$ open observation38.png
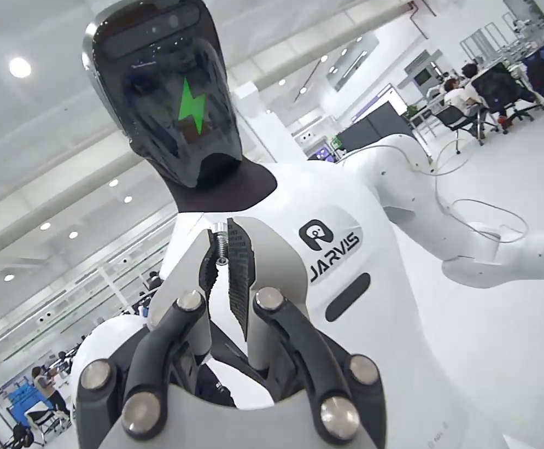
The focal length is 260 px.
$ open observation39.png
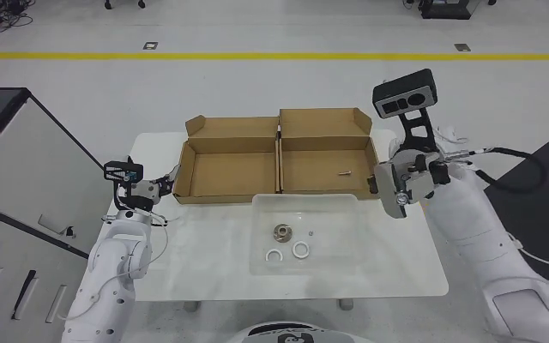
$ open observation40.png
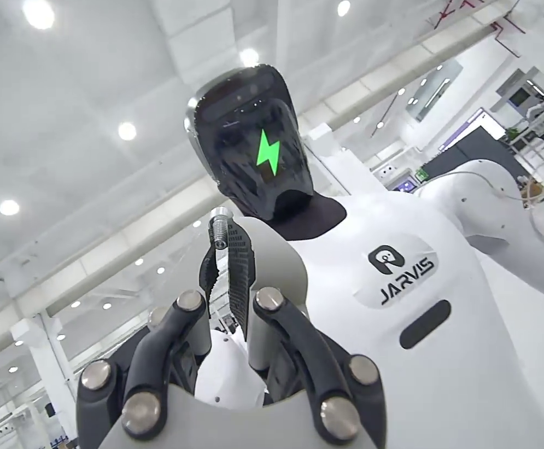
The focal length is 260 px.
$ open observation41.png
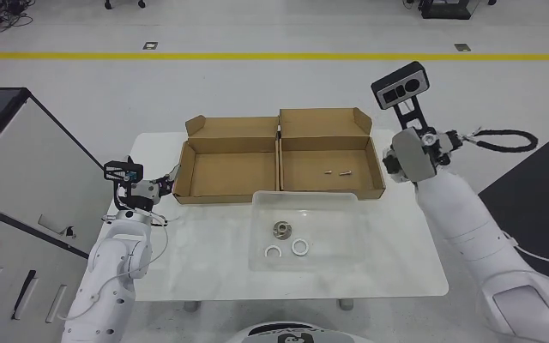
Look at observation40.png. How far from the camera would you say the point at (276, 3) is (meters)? ~3.38 m.
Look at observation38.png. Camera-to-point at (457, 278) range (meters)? ~0.52 m.
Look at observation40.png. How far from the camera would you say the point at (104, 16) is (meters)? ~2.46 m.
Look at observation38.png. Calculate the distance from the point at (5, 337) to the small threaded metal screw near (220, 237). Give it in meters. ~7.48 m.
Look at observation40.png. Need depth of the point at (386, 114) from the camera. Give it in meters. ~6.93 m.
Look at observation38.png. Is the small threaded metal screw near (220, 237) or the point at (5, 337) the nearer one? The small threaded metal screw near (220, 237).
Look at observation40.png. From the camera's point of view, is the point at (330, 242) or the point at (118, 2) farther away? The point at (118, 2).
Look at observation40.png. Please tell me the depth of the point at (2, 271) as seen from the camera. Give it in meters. ~3.91 m.
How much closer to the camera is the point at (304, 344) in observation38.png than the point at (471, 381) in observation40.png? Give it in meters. 0.20 m.
